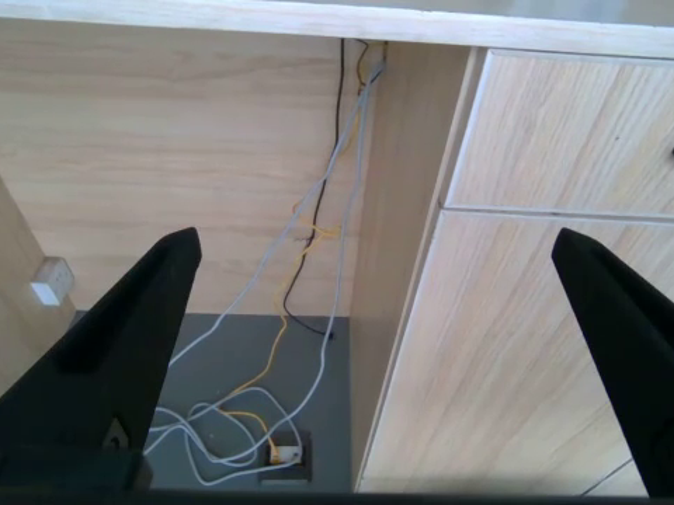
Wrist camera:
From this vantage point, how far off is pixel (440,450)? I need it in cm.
It's roughly 72.7 centimetres from the lens.
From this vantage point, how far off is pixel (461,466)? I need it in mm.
Its depth is about 777 millimetres.
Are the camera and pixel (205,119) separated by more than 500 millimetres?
Yes
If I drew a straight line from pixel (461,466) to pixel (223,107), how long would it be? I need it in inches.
My estimate is 30.6 inches.
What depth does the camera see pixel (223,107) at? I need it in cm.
Close to 91.3 centimetres.
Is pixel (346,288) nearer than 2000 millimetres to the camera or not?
Yes
